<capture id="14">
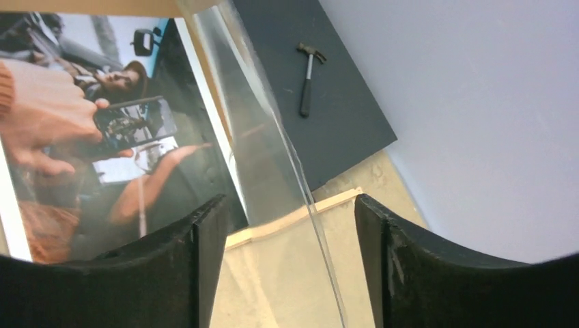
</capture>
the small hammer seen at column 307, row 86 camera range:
58 cm
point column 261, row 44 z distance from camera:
56 cm
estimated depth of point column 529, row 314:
4 cm
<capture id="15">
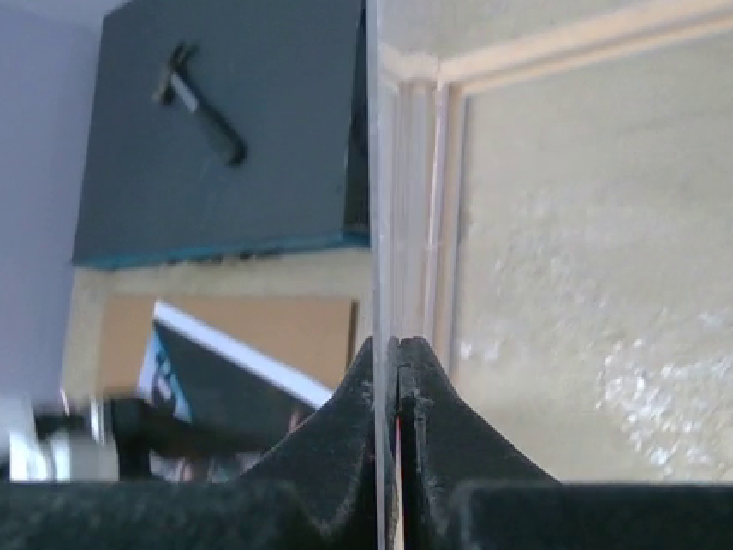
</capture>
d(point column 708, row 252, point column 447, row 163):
19 cm
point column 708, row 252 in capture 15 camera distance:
36 cm
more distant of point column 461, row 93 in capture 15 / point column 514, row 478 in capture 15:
point column 461, row 93 in capture 15
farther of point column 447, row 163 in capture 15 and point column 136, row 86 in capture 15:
point column 136, row 86 in capture 15
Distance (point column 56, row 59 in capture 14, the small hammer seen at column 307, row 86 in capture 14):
40 cm
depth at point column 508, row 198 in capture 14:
57 cm
